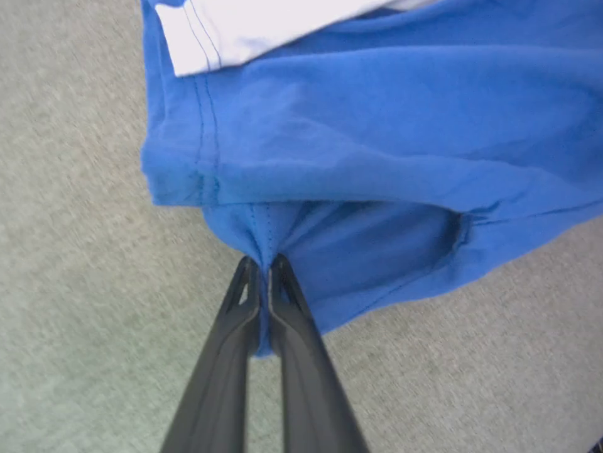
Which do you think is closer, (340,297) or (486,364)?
(340,297)

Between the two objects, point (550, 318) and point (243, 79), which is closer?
point (243, 79)

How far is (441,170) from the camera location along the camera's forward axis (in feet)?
0.424

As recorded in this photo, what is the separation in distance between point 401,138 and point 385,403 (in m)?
0.123

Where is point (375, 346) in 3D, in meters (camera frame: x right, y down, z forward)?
(0.034, 0.056, 0.149)

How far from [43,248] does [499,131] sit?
0.215 meters

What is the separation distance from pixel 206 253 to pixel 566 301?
193mm

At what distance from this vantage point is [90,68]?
146 millimetres

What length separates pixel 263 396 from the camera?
0.134 metres

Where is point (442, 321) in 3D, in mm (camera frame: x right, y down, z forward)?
(69, 47, 158)

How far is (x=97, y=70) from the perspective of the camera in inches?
5.76

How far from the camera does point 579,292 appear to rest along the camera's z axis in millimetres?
178

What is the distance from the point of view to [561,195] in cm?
13.9

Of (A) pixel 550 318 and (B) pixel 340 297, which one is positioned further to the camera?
(A) pixel 550 318

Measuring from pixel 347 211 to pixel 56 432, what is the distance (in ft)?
0.498

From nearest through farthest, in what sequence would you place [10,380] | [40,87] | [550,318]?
[10,380] → [40,87] → [550,318]

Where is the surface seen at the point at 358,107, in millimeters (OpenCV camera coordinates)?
(26, -54, 141)

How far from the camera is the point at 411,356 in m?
0.153

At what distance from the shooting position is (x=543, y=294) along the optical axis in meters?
0.172

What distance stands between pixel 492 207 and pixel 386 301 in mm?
61

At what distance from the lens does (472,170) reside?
131 mm

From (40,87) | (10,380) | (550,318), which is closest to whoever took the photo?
(10,380)

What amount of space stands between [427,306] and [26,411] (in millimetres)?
184
